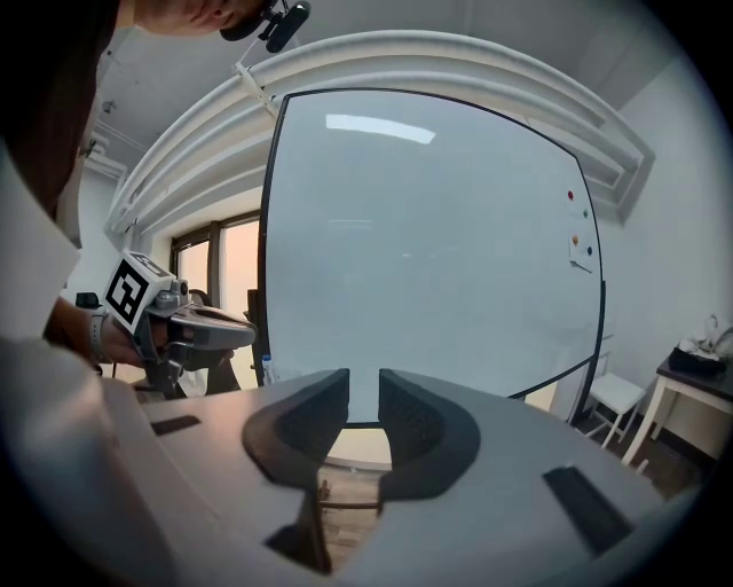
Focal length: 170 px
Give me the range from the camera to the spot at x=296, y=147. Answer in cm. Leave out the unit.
32.8

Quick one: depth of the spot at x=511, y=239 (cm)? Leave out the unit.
35.6

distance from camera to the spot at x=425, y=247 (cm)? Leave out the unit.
34.6

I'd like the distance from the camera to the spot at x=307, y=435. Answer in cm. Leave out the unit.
6.2

